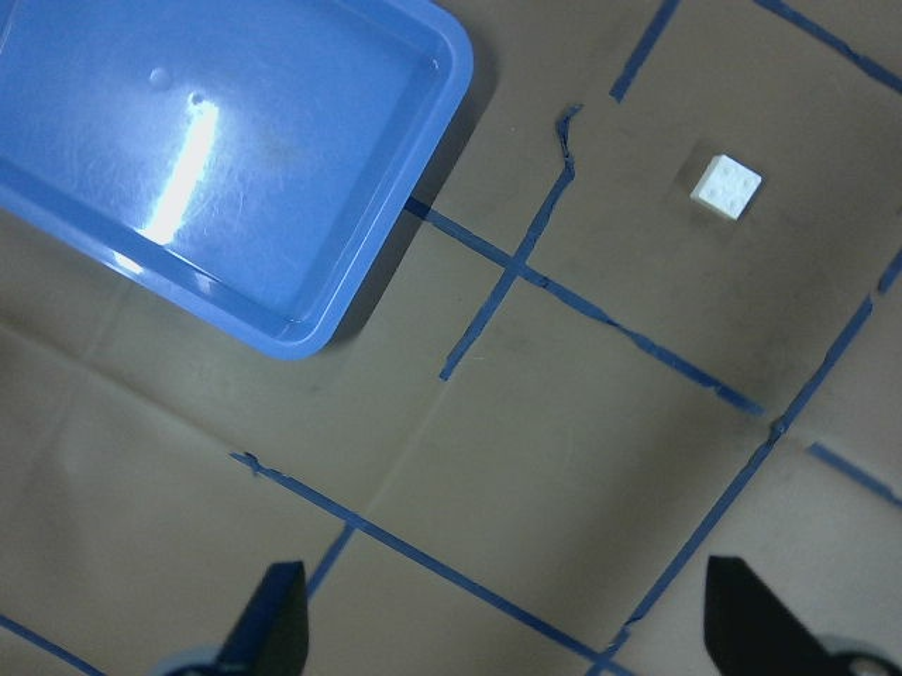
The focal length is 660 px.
Q: In this image, is the block seen at [727, 183] narrower than 2 centimeters? Answer yes or no.
A: No.
Q: The block seen at [727, 183] is how far from the blue tray seen at [230, 151] (cm)? Just the number.
A: 35
